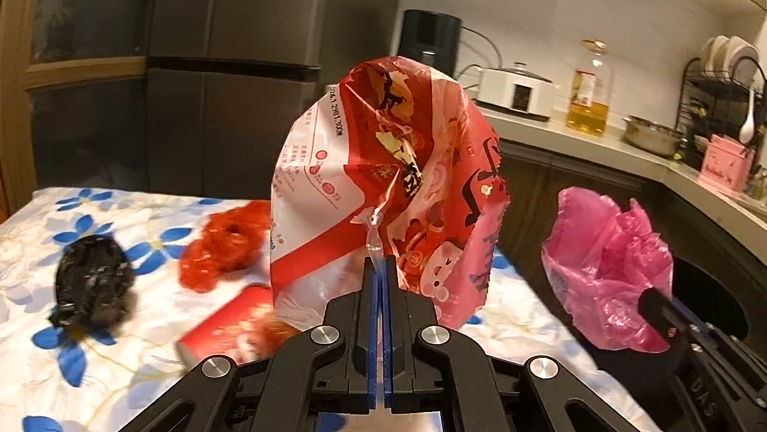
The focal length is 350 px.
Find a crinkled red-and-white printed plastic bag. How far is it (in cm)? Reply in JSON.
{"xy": [385, 185], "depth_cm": 15.2}
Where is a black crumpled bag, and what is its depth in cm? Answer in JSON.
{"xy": [90, 281], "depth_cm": 19.1}
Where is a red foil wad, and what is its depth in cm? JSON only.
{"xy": [224, 243], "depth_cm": 31.0}
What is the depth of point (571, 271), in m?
0.186
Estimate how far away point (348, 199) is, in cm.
15.1
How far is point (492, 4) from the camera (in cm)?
124.5
